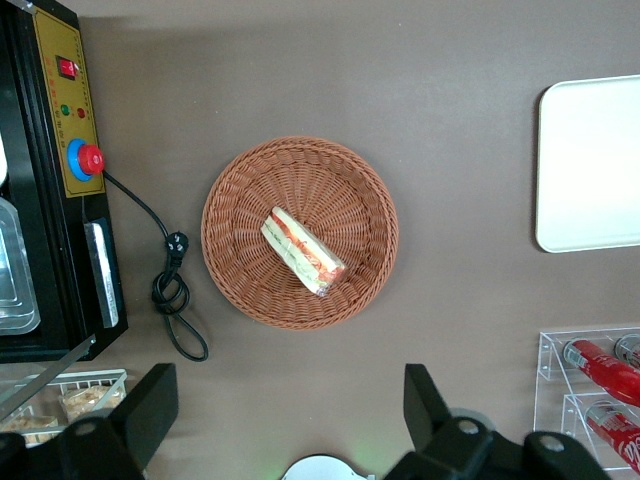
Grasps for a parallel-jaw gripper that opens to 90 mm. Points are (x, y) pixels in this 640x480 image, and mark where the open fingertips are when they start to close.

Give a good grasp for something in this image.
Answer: [[150, 279], [192, 280]]

